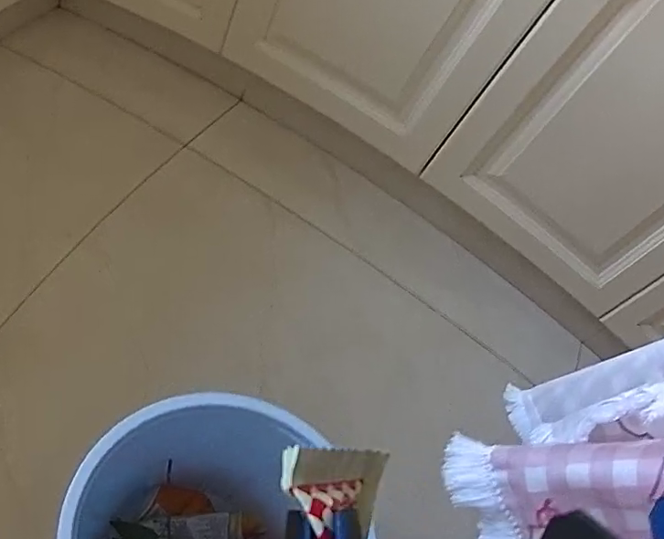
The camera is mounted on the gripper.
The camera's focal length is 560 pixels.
Q1. For this image, determine the depth of the red-and-white checked sauce packet at [331, 497].
A1. 11.3 cm

Q2. Which is farther away in this picture, the blue trash bin at [91, 497] or point [365, 11]?
A2. point [365, 11]

Q3. What's the distance from my viewpoint to point [324, 20]?
A3. 79.9 cm

Q4. What distance separates point [505, 163] from the camera?
A4. 82.5 cm

Q5. Compared with point [258, 500], is point [314, 231] farther from the camera?
A5. yes

